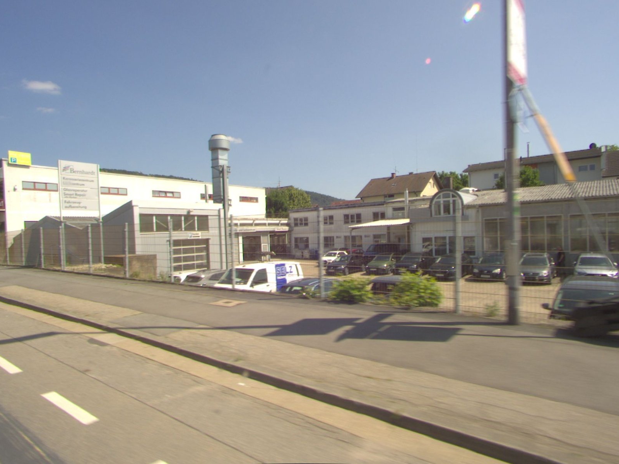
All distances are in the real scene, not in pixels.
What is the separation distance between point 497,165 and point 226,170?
163 feet

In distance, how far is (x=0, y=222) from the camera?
135 feet

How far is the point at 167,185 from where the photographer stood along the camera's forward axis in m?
52.1

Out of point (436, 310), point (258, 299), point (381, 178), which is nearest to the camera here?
point (436, 310)

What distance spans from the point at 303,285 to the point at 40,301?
20.1ft

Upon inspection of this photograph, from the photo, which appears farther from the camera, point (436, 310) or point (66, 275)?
point (66, 275)

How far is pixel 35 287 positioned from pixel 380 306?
1001cm

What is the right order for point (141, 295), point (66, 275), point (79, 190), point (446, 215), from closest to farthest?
1. point (141, 295)
2. point (66, 275)
3. point (79, 190)
4. point (446, 215)

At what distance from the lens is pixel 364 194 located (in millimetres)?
74407

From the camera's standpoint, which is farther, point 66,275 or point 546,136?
point 66,275

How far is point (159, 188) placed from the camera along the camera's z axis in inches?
2011

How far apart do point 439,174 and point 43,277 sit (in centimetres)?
7697

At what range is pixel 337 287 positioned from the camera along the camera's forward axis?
698cm

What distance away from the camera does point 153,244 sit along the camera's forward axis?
2190 centimetres

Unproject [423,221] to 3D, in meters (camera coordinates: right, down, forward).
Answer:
(8.87, -0.75, 29.89)

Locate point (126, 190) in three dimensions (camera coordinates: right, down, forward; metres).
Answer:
(-23.17, -5.05, 47.73)

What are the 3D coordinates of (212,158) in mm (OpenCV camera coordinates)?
(-6904, -4987, 26924)

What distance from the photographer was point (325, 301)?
7012 mm

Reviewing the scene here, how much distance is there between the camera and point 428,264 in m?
6.01

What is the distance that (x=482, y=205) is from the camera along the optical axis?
90.1 feet

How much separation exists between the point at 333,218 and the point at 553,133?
4293 cm

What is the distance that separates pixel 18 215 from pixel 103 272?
33.0 meters

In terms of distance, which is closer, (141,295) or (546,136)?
(546,136)
